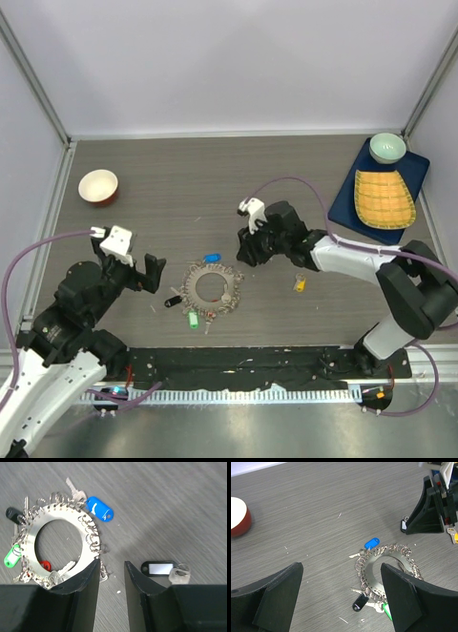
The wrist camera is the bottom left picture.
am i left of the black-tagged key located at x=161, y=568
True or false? True
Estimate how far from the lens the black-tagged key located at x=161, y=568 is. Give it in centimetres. 18
